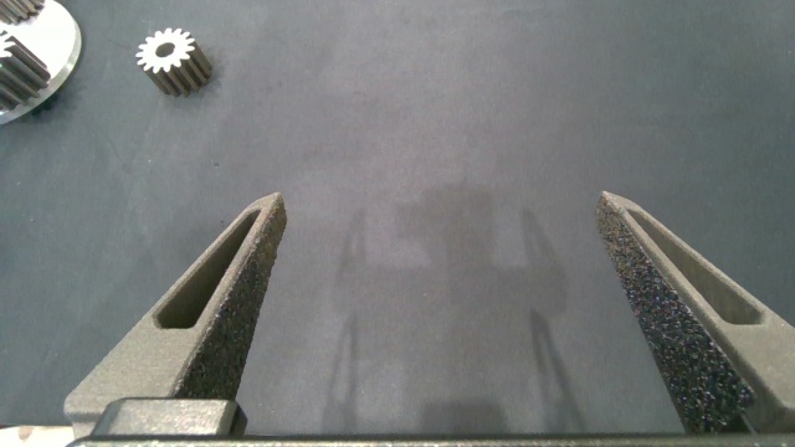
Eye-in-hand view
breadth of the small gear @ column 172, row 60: 39 millimetres
